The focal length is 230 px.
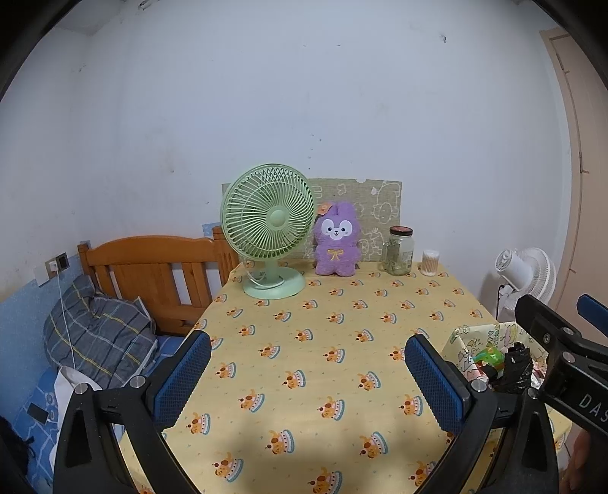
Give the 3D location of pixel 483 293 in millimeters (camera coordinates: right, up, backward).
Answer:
(784, -125, -818)

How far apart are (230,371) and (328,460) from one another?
22.1cm

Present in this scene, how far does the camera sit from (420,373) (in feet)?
0.287

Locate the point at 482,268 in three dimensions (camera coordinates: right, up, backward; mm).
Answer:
(735, -10, -775)

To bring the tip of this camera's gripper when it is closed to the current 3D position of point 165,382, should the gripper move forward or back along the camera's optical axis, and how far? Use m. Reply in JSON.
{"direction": "back", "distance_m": 0.066}

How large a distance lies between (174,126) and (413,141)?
0.829 metres

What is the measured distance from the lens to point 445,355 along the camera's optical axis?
0.283 meters

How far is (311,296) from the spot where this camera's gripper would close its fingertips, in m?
0.460

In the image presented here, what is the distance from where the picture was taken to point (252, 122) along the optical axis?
2.085ft

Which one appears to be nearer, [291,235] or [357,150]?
[291,235]

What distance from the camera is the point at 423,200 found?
0.703 meters

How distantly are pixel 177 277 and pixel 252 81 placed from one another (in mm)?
779

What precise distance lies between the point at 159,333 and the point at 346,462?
3.331 feet

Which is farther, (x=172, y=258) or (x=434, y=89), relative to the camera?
(x=172, y=258)

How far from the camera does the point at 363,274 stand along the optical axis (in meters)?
0.696

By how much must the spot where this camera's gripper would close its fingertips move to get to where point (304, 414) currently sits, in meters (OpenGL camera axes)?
(-0.002, -0.172, -0.147)

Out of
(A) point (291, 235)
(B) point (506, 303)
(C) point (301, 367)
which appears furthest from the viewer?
(B) point (506, 303)

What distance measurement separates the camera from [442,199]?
0.695 metres

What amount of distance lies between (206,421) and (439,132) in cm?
96.4

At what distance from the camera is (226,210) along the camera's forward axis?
1.440 feet

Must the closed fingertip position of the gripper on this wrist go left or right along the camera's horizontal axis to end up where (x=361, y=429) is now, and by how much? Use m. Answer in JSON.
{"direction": "right", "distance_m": 0.073}

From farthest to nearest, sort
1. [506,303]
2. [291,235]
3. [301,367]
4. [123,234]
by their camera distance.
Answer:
[123,234] → [506,303] → [291,235] → [301,367]

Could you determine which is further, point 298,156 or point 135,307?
point 135,307

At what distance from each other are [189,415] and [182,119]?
0.861 m

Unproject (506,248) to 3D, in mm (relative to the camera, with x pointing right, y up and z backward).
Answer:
(864, 73, -733)

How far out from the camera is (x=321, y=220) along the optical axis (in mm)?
700

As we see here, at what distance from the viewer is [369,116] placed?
2.010 feet
